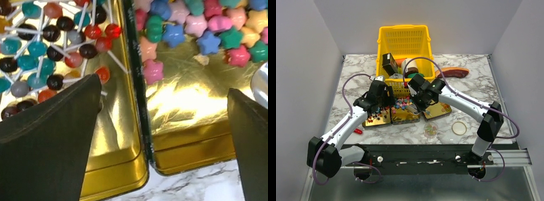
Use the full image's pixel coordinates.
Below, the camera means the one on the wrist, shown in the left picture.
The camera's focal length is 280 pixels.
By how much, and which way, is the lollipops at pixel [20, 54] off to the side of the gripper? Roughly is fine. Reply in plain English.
The arm's lateral step to align the jaws with the lollipops at pixel [20, 54] is 12 centimeters left.

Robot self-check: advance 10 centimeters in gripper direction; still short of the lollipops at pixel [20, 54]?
no

